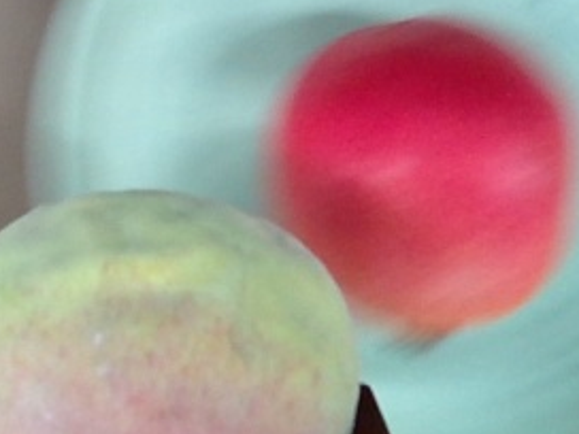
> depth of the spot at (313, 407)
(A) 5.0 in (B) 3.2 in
A
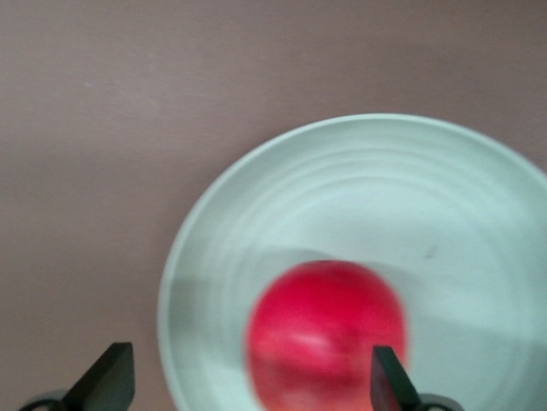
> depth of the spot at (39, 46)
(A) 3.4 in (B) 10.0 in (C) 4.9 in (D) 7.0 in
B
